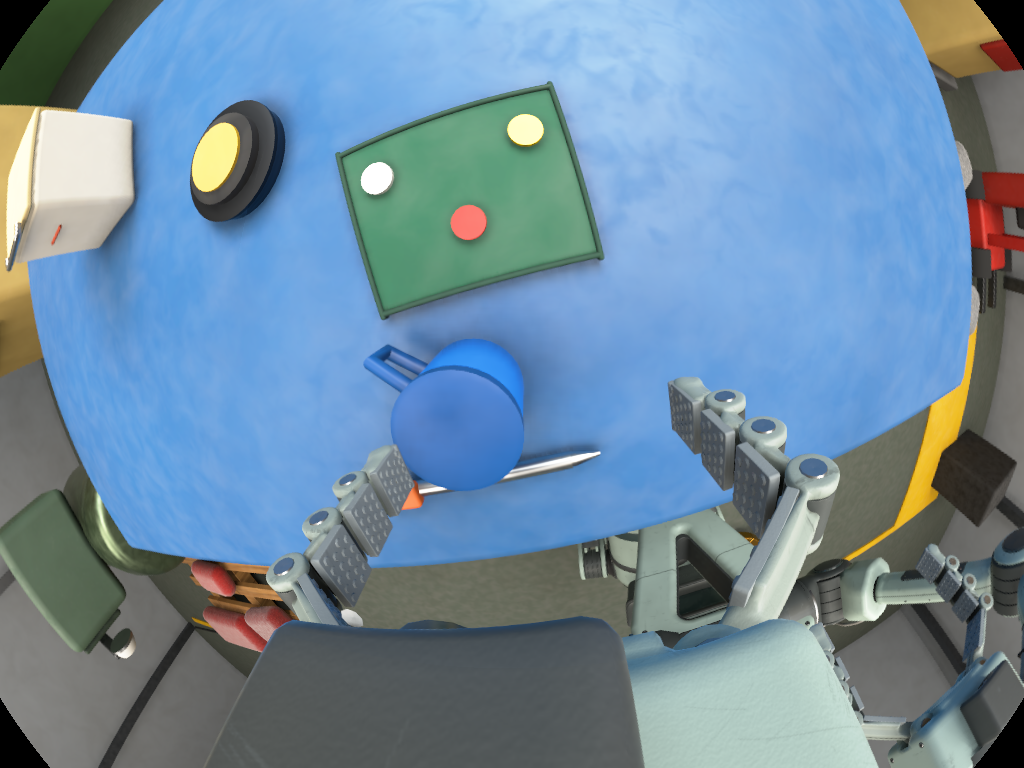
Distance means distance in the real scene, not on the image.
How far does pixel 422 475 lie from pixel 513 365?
0.297 feet

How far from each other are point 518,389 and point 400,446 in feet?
0.247

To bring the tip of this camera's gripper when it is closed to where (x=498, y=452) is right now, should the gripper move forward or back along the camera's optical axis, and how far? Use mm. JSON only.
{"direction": "forward", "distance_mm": 40}

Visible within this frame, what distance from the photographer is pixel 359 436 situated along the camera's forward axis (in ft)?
0.906

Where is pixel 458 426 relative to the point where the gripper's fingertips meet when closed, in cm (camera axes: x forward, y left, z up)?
(3.6, 3.6, 0.1)

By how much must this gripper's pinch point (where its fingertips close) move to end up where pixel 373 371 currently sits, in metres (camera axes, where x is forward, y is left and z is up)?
(0.052, 0.089, 0.030)

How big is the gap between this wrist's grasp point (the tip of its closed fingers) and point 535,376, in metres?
0.109

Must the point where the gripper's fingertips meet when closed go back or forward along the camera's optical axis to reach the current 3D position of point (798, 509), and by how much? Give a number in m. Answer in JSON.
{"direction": "back", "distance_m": 0.091}

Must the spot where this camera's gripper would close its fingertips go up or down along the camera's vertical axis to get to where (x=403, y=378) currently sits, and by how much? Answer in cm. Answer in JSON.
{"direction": "up", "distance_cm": 2.5}

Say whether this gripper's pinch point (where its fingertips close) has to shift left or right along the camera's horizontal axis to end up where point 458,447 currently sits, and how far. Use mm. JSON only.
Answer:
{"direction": "left", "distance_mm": 37}

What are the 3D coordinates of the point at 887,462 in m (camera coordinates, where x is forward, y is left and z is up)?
(1.225, -2.137, -0.447)

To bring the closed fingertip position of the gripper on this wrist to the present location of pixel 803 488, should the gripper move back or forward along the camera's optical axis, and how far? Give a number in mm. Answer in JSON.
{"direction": "back", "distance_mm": 87}

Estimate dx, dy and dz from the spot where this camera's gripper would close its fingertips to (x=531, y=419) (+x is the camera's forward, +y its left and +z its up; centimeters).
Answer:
(11.6, -0.5, -0.4)

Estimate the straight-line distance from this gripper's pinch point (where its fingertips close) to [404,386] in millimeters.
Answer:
88

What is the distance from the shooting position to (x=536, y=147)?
19.3 cm

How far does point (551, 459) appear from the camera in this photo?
26.3 centimetres

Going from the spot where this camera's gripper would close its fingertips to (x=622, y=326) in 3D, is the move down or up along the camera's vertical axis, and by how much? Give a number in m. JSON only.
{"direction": "up", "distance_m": 0.062}

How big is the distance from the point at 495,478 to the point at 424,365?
0.088 meters

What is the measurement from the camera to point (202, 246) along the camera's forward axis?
0.733 feet

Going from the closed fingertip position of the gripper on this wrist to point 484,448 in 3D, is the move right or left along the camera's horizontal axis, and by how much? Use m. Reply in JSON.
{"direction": "left", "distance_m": 0.023}
